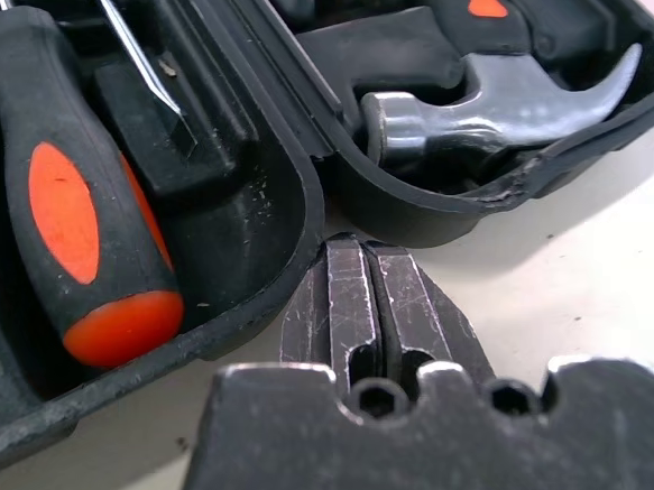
1. What's the spatial distance between the spot at x=237, y=265 and the spot at x=136, y=473?
(A) 29 mm
(B) 15 mm
(C) 54 mm
(D) 102 mm
(C)
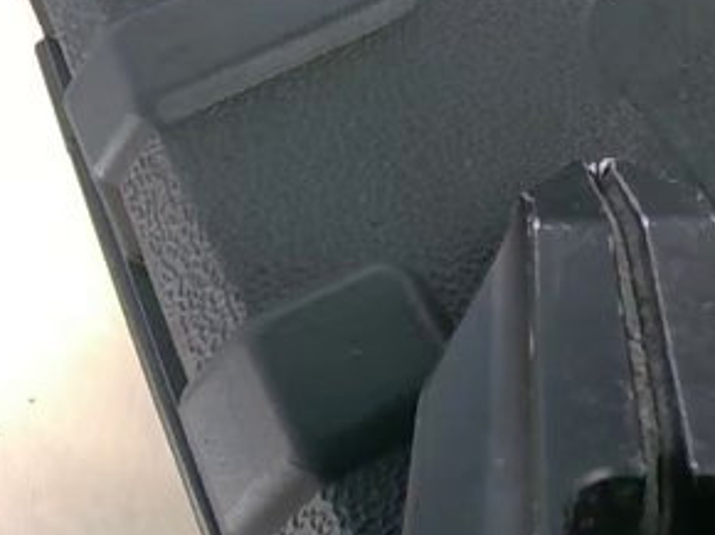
2. What's the spatial distance between the spot at x=449, y=459 and the spot at x=622, y=329, in millimeters?
15 mm.
